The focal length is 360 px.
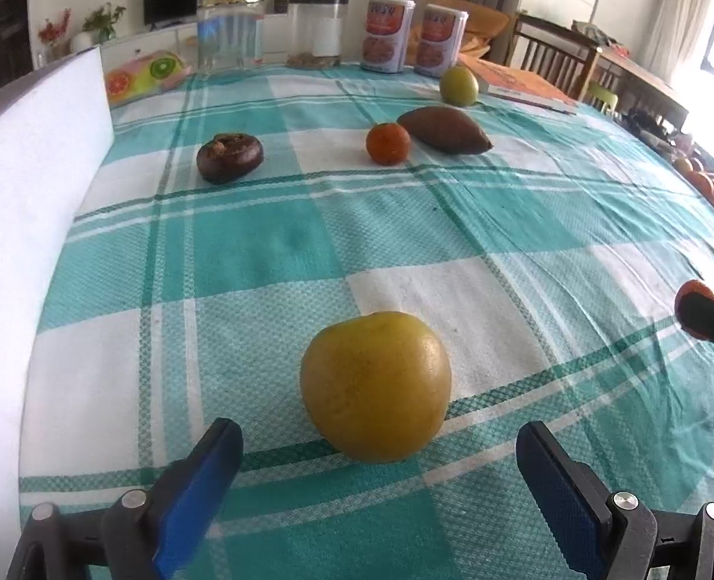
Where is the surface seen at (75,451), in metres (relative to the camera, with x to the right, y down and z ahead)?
(-0.114, 0.060, 0.103)

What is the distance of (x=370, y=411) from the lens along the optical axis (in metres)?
0.094

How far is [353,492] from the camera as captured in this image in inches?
4.35

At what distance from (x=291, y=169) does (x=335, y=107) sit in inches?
5.42

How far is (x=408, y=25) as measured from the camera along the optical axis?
0.414 m

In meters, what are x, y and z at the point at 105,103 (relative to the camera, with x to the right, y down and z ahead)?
(-0.227, -0.173, 0.239)

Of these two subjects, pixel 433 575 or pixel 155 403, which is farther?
pixel 155 403

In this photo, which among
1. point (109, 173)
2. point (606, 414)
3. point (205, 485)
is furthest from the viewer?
point (109, 173)

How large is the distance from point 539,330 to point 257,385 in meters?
0.135

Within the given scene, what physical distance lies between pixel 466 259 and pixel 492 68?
1.651 feet

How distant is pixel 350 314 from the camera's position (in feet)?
0.533

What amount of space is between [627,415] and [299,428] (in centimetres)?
15.5

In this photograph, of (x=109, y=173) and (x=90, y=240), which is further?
(x=109, y=173)

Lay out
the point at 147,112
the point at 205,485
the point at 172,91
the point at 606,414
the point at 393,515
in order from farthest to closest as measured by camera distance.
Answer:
the point at 172,91 > the point at 147,112 > the point at 606,414 > the point at 393,515 > the point at 205,485

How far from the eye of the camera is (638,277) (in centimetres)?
21.4

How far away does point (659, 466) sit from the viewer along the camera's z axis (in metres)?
0.116

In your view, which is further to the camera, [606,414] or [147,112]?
[147,112]

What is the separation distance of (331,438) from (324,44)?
506 millimetres

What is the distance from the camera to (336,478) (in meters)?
0.114

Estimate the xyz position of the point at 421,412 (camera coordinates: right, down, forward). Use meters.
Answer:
(0.018, 0.034, 0.096)

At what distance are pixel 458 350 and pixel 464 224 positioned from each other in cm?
9.6

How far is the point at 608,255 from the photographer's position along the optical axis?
8.84 inches

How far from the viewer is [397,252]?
19.4 centimetres
